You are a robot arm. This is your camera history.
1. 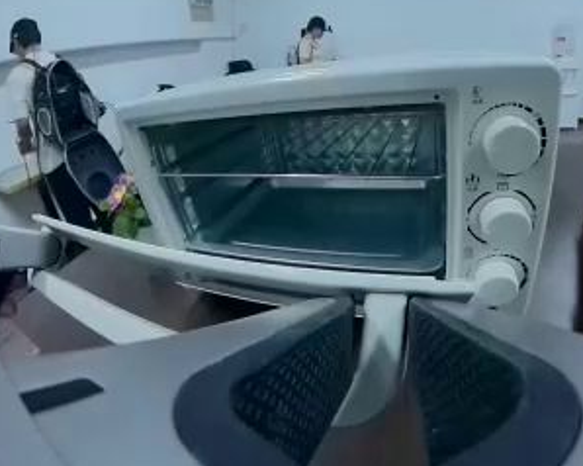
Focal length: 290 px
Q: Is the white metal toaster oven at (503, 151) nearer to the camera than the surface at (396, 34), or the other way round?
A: the white metal toaster oven at (503, 151)
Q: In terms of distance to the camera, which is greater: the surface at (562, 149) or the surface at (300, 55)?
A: the surface at (300, 55)
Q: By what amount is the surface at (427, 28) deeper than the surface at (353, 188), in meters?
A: 2.12 m
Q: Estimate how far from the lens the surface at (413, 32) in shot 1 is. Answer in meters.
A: 2.68 m
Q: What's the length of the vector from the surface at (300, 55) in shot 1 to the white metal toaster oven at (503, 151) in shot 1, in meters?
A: 3.39 m
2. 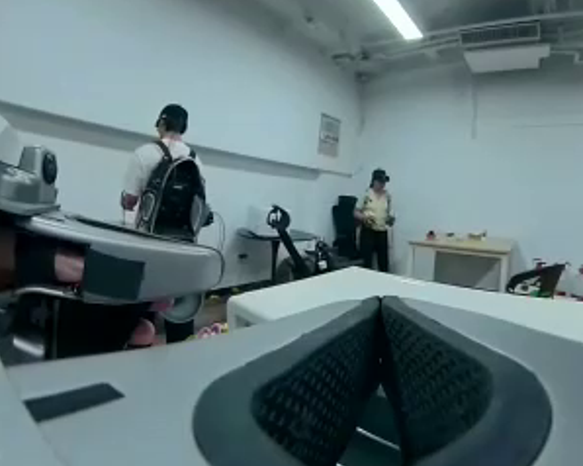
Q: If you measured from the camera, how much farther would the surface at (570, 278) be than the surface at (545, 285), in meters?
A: 0.30 m
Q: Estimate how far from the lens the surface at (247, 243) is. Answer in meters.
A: 3.40 m
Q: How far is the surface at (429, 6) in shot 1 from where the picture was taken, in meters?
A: 2.43 m
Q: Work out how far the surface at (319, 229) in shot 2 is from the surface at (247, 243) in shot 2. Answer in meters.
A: 1.21 m
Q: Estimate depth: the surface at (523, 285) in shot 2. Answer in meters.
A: 2.06 m
